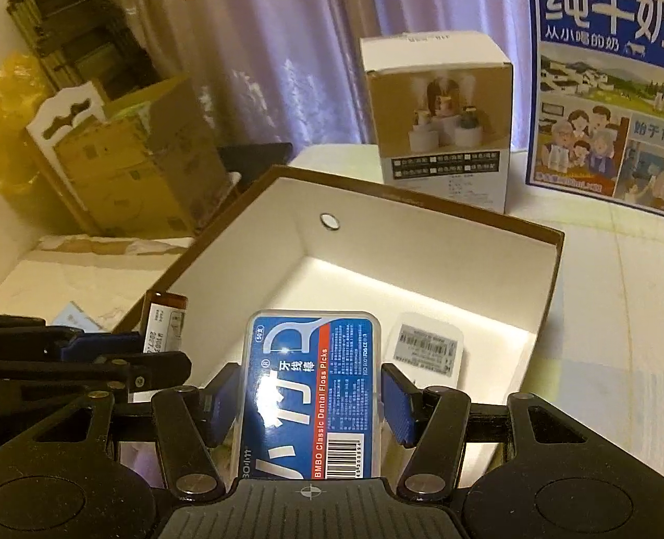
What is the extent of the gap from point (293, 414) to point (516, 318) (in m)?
0.246

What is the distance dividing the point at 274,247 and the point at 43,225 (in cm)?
137.9

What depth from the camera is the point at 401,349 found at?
27.3 cm

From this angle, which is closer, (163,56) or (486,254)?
(486,254)

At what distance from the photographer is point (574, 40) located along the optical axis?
0.922 ft

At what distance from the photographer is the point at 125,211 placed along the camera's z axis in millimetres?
1023

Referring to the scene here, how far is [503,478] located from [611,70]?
0.415m

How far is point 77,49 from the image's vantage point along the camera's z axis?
1.126m

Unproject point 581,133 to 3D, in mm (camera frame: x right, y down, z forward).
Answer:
(280, -152, 350)

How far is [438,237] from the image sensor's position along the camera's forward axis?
29.1 centimetres

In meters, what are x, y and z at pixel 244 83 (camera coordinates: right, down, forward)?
(-0.346, -0.759, 1.426)

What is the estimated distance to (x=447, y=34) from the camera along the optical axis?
0.333m

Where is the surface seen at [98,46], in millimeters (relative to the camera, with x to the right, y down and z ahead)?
(-963, -952, 1221)

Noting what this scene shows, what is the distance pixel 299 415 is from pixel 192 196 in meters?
1.016

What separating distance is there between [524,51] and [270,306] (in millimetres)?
1174

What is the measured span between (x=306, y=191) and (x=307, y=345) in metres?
0.227

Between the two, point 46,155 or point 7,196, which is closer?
point 46,155

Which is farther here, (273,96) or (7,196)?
(273,96)

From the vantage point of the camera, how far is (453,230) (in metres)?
0.277

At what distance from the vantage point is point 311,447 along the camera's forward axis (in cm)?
11.7

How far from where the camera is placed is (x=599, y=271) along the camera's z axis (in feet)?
1.083

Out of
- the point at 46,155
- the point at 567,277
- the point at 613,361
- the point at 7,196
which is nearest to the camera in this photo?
the point at 613,361

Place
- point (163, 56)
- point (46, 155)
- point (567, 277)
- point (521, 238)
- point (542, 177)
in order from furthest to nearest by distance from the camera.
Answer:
1. point (163, 56)
2. point (46, 155)
3. point (542, 177)
4. point (567, 277)
5. point (521, 238)
